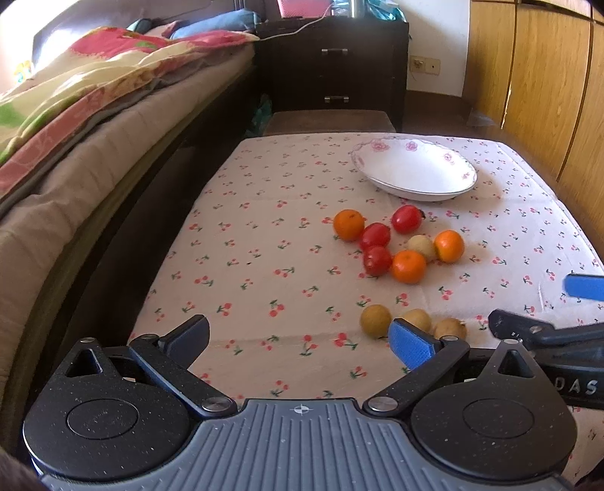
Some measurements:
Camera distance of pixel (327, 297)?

roughly 25.2 cm

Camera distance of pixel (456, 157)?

roughly 37.9 cm

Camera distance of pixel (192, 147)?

roughly 42.5 cm

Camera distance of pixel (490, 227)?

roughly 30.2 cm

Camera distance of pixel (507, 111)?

roughly 82.8 cm

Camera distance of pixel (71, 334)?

roughly 17.6 cm

